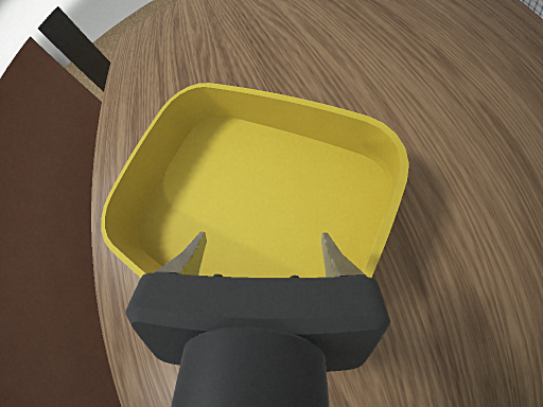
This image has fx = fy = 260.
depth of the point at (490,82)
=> The point at (490,82) sits about 0.268 meters away.
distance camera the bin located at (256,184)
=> 0.306 meters or so.
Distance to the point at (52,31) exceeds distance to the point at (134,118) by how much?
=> by 0.636 meters
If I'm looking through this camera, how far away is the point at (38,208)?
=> 0.456 meters from the camera.
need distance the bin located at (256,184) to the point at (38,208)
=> Around 0.567 meters.
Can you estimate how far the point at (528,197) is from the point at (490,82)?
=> 0.189 meters
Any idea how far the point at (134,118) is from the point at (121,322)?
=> ~0.357 meters
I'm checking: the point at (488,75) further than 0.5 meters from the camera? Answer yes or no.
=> no
